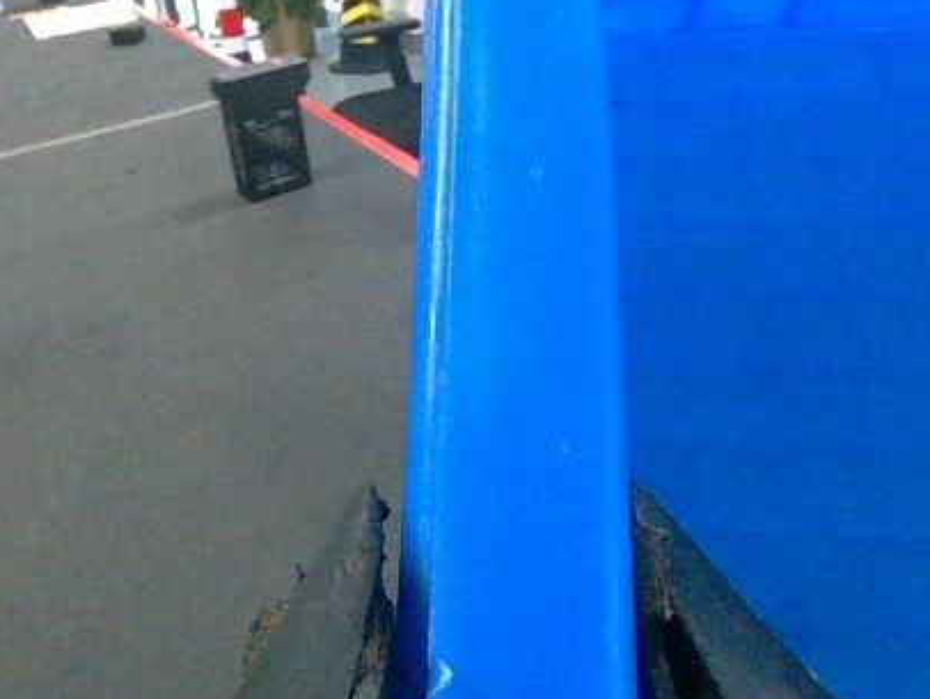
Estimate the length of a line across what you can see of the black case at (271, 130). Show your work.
Real span ≈ 13.6 cm
Edges: (255, 64), (287, 191)
Apparent span = √((287 - 255)² + (191 - 64)²) = 131 px
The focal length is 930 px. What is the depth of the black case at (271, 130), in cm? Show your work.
Distance = focal length · real span / apparent span = 930 · 13.6 / 131 = 96.5 cm
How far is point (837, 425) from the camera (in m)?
0.240
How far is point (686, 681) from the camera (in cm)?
7.0
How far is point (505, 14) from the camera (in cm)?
9.5
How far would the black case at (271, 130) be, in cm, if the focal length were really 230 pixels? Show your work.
Distance = focal length · real span / apparent span = 230 · 13.6 / 131 = 23.9 cm
